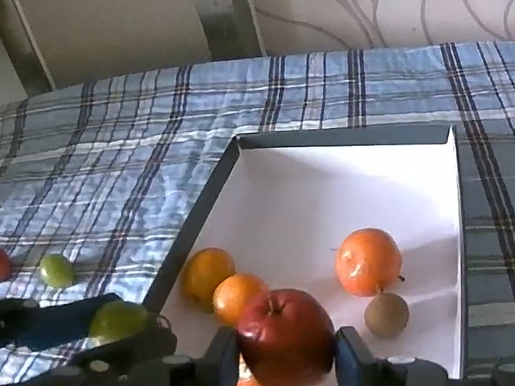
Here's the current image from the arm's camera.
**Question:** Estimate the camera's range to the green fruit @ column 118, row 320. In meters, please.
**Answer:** It's roughly 0.212 m from the lens.

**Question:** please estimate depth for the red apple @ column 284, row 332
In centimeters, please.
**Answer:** The depth is 13.5 cm.

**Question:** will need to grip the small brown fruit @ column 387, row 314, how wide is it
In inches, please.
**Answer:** Roughly 1.0 in.

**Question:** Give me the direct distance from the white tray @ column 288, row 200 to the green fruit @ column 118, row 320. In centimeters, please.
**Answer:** About 19.4 cm.

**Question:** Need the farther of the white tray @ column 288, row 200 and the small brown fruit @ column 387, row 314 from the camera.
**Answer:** The white tray is further.

